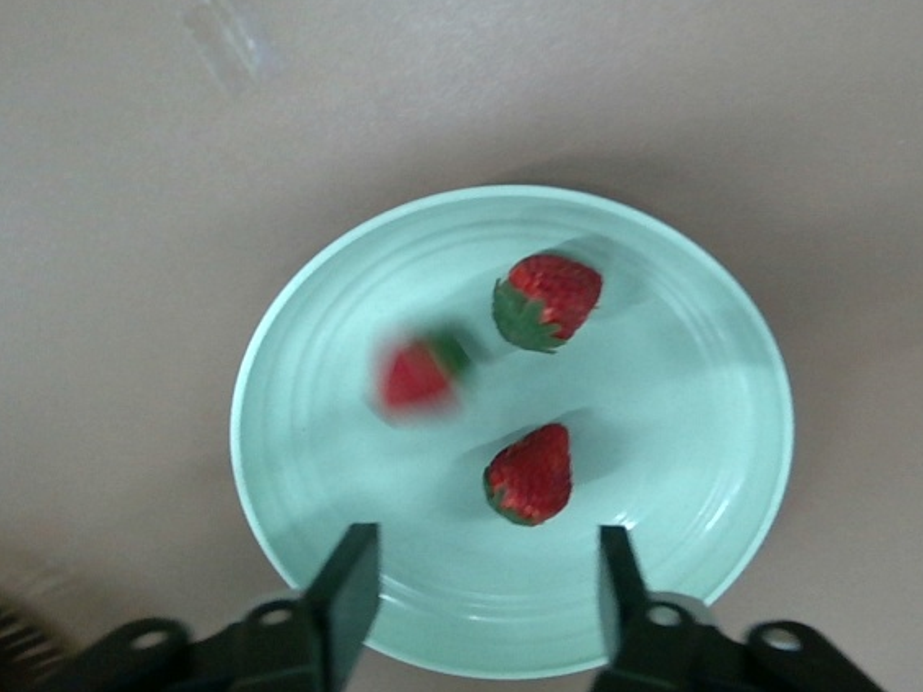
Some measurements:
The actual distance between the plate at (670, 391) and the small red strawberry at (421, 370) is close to 0.093 meters.
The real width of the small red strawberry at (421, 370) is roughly 0.033 meters.
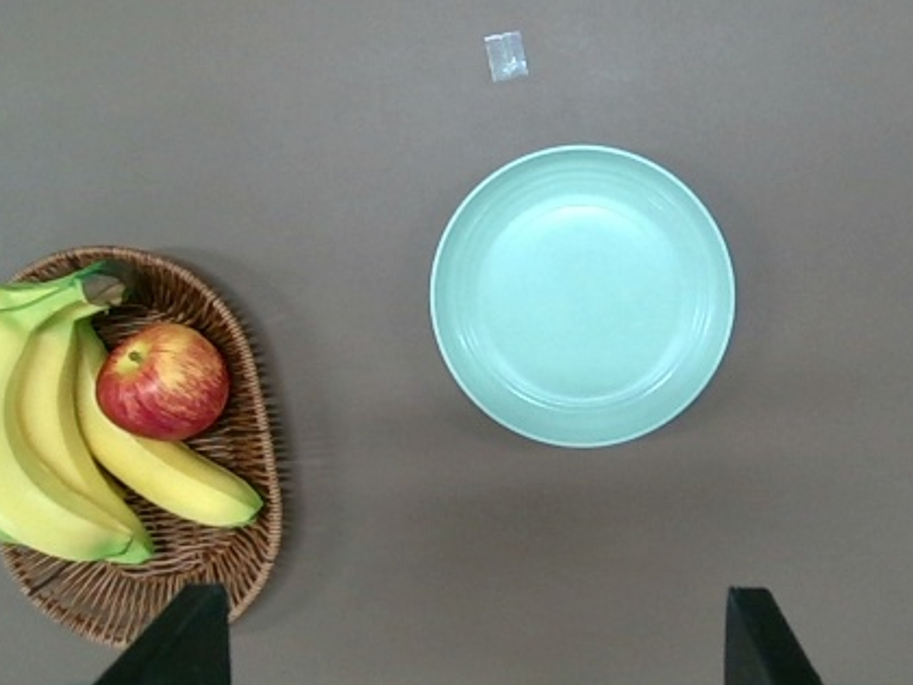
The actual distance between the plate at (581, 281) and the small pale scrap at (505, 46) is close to 0.164 meters.
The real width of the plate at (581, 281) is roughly 0.197 meters.
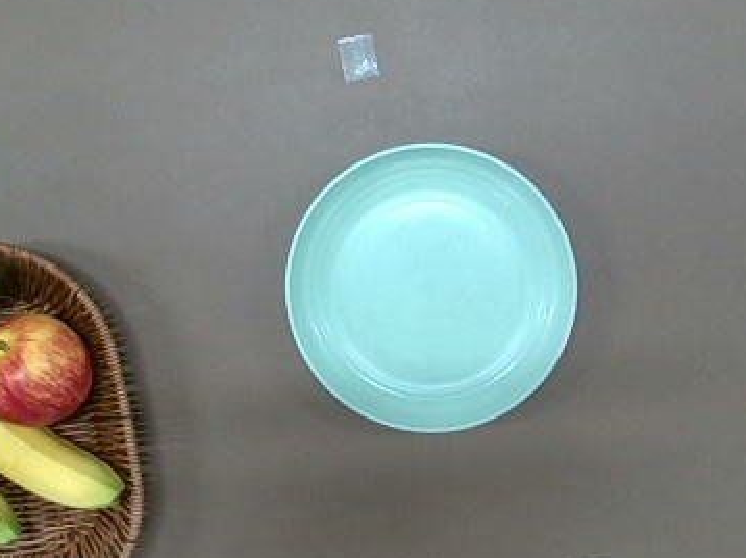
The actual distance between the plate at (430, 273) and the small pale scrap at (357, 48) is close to 0.164 meters.
